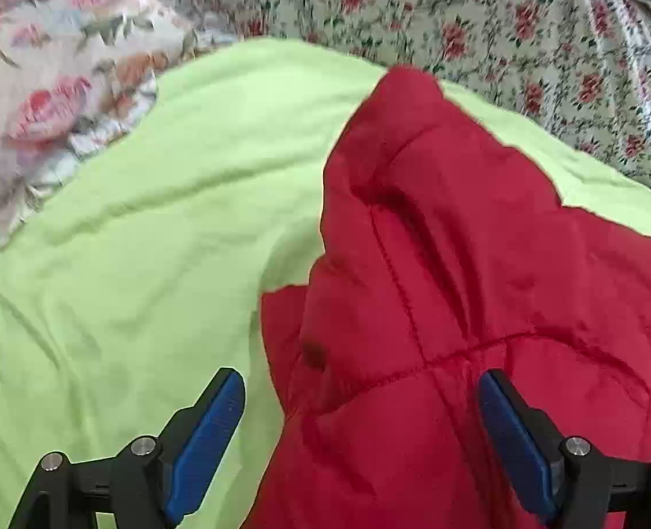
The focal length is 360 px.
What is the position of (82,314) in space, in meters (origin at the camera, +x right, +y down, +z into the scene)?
(-0.162, 0.031, 0.196)

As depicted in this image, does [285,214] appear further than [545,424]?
Yes

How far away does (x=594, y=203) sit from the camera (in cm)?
39.1

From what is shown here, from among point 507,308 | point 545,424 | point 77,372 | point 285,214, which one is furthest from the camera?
point 285,214

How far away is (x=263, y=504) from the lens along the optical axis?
10.0cm

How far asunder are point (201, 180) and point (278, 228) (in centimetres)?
8.2

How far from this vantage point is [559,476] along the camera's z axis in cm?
5.6

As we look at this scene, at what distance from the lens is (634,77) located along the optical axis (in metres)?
0.32

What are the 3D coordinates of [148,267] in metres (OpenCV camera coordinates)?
(-0.124, 0.001, 0.228)

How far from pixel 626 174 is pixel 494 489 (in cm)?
62.7

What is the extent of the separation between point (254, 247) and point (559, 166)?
0.42 meters

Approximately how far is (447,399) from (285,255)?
170mm

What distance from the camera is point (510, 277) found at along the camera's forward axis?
0.450 feet

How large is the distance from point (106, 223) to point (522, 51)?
0.51 metres

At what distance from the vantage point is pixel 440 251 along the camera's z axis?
0.446 ft

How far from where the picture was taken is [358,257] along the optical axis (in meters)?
0.14

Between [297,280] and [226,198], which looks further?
[226,198]

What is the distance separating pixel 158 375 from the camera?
0.19 meters

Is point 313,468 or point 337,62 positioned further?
point 337,62

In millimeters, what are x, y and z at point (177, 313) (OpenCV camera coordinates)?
(-95, 30, 212)

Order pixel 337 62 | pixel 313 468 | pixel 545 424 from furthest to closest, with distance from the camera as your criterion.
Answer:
pixel 337 62 → pixel 313 468 → pixel 545 424

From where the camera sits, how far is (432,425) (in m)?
0.10

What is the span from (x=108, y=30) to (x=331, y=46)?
11.16 inches
